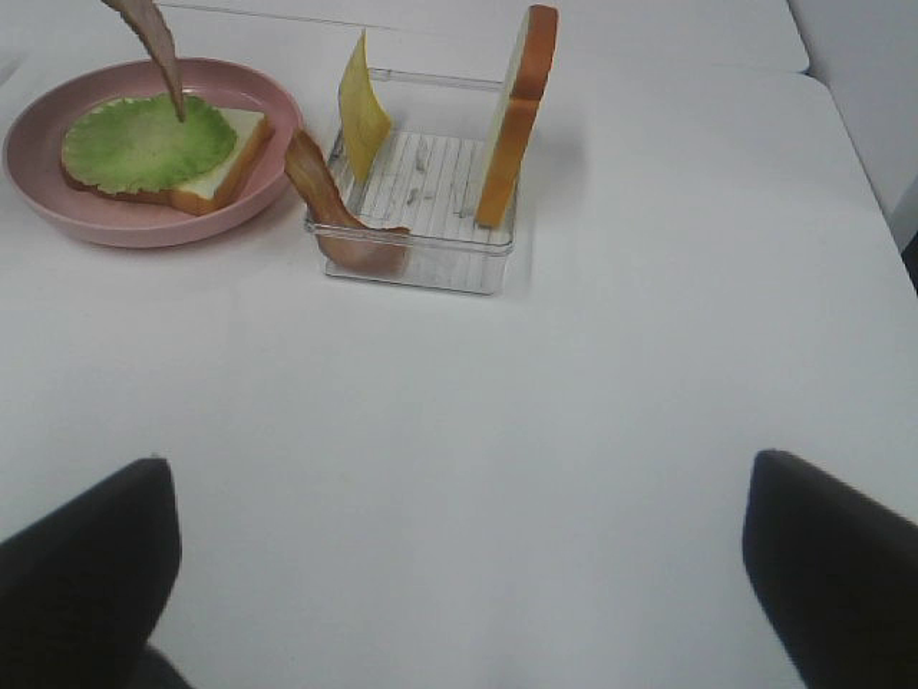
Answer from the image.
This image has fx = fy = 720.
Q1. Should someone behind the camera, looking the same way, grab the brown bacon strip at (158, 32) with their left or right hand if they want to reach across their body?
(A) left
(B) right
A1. B

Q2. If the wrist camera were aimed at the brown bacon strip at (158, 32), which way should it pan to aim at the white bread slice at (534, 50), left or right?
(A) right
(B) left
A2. A

